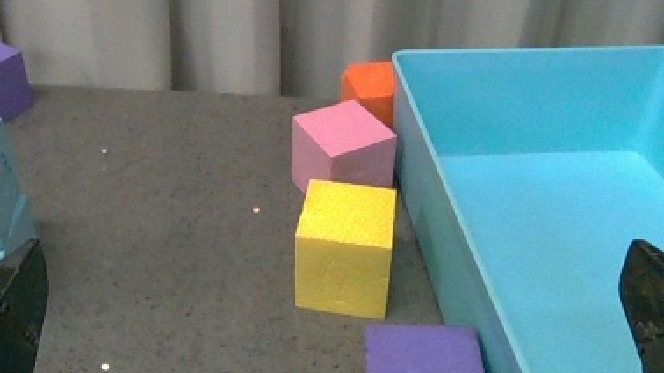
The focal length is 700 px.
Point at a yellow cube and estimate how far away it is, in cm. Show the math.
Position in the image: (345, 229)
Opposite edges: (336, 312), (350, 184)
Size in pixels = sqrt((350 - 336)^2 + (312 - 184)^2) = 129 px
Physical size ≈ 8.3 cm
Distance from the camera = focal length * physical size / size in pixels = 700 * 8.3 / 129 = 45.0 cm
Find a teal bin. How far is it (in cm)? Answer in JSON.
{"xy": [545, 159], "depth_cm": 60.6}
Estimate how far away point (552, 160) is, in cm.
60.3
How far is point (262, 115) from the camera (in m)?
0.676
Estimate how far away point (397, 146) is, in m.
0.568
